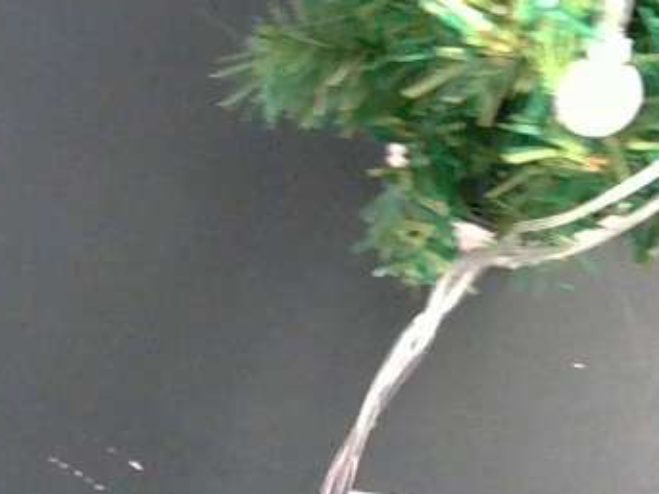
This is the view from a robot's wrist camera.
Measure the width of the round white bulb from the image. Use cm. about 1.6 cm
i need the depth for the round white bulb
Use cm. about 13.9 cm
